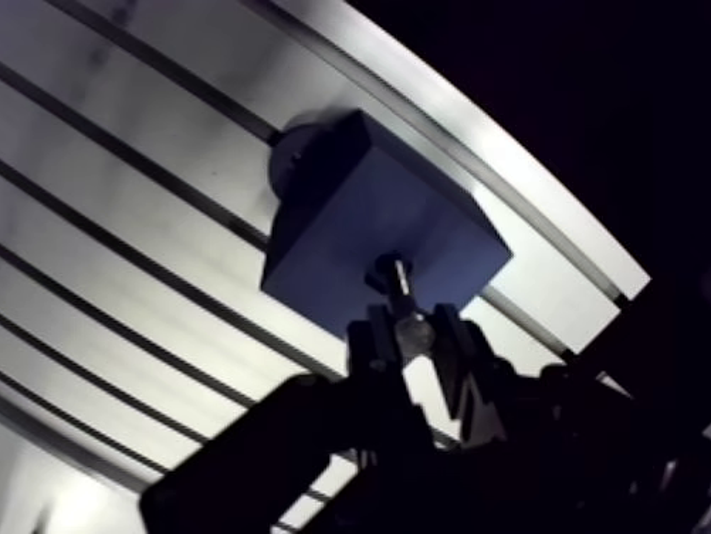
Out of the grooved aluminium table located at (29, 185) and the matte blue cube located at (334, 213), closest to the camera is the matte blue cube.
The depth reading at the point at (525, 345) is 32.6 centimetres.
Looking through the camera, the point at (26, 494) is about 36.8 centimetres away.
